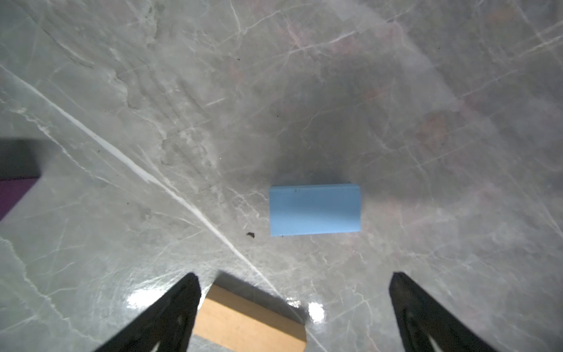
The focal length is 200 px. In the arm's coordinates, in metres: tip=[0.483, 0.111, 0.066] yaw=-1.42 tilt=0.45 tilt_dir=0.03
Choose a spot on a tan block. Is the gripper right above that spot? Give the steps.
Tan block: pixel (250, 323)
Spot straight below the gripper: (287, 247)
Gap right in the picture ≈ -0.026 m
Gap up in the picture ≈ -0.044 m
Picture right, in the arm's axes = (cos(yaw), sin(yaw)) = (cos(-1.42), sin(-1.42)) = (0.150, -0.989)
Picture up, in the arm's axes = (-sin(yaw), cos(yaw)) = (0.989, 0.150)
Move = gap right × picture right + gap up × picture up = -0.026 × (0.150, -0.989) + (-0.044) × (0.989, 0.150) = (-0.047, 0.019) m
Target = tip + move = (0.483, 0.111) + (-0.047, 0.019) = (0.436, 0.130) m
Length of the move = √((-0.047)² + 0.019²) = 0.051 m
Lined up (within 0.02 m)? 0.051 ≥ 0.02, so no
